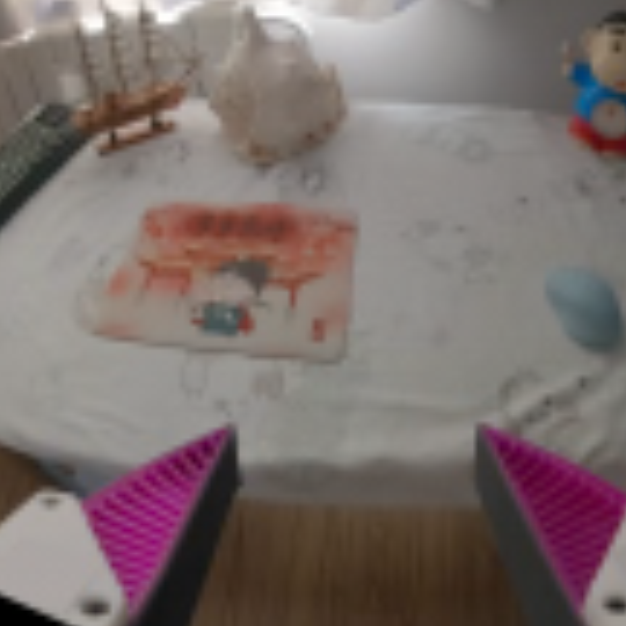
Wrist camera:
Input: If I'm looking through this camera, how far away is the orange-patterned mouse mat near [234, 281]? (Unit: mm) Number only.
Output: 528
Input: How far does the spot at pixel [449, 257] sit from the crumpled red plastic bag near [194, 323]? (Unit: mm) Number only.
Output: Not found.
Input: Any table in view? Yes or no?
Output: Yes.
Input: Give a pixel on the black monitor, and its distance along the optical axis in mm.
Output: Not found.
